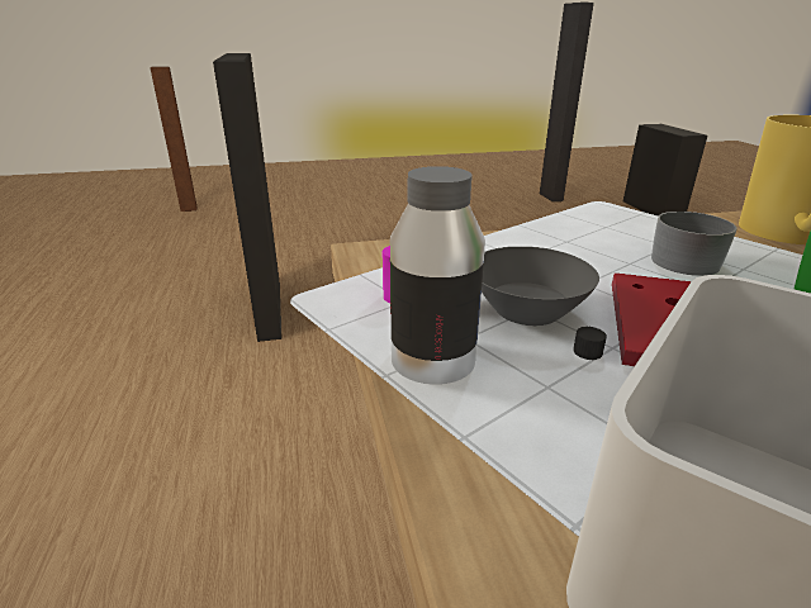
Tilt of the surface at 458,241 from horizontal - 63 degrees
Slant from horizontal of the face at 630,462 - 90 degrees
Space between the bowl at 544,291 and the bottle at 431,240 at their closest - 2.3 centimeters
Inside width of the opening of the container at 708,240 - 5.1 centimeters
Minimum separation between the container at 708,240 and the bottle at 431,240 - 19.7 centimeters
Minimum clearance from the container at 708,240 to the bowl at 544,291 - 9.5 centimeters
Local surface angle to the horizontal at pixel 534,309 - 58 degrees
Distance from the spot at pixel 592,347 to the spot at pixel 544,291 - 7.1 centimeters
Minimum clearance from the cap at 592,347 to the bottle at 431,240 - 5.8 centimeters
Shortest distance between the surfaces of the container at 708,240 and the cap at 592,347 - 14.0 centimeters
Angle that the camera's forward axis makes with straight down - 62 degrees
